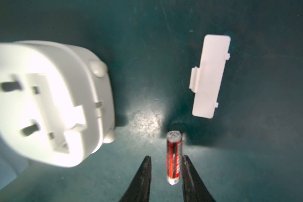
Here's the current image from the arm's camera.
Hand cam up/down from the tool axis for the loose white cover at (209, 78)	Up.
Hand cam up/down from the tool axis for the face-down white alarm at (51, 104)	Up.
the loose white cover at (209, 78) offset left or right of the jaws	36 millimeters to the right.
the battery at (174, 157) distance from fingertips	11 millimeters.
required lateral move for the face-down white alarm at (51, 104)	Left.
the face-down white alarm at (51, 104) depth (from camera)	79 millimeters.
